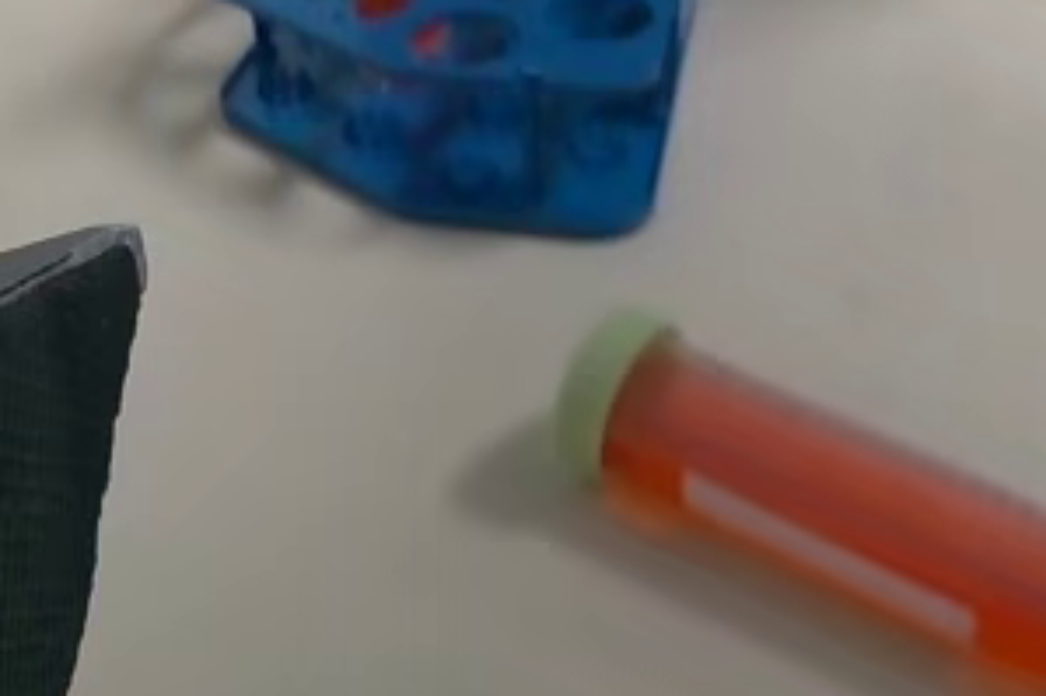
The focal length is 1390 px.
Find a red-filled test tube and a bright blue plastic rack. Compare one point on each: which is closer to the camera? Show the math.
Red-filled test tube: at (977, 571), depth ≈ 22.6 cm
Bright blue plastic rack: at (474, 124), depth ≈ 36.7 cm
Compare the depths: 22.6 < 36.7
Closer to the camera: red-filled test tube
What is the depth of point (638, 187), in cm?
36.2
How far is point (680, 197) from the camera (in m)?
0.38
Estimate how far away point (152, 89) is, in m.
0.42
